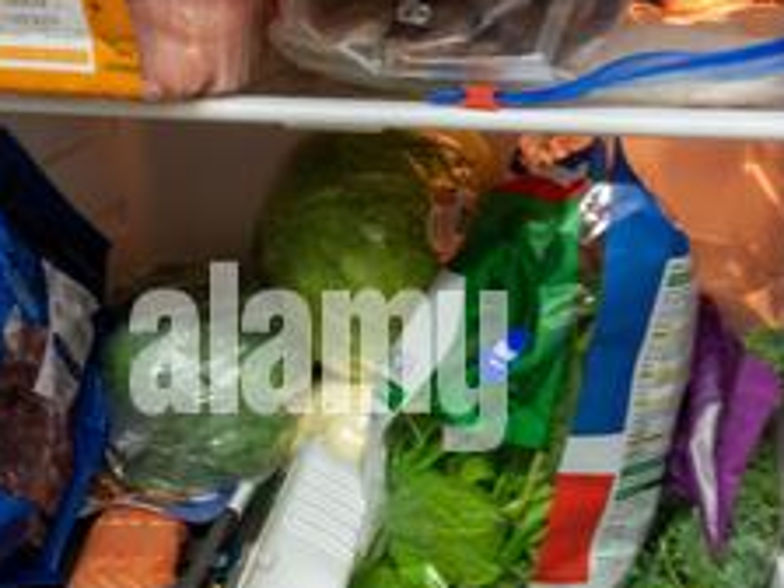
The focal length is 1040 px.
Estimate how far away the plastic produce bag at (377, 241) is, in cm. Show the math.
Endpoints: (461, 137), (328, 379)
True size ≈ 23.5 cm
Apparent size = √((461 - 328)² + (379 - 137)²) = 276 px
Depth = focal length × true size / apparent size = 1040 × 23.5 / 276 = 88.6 cm
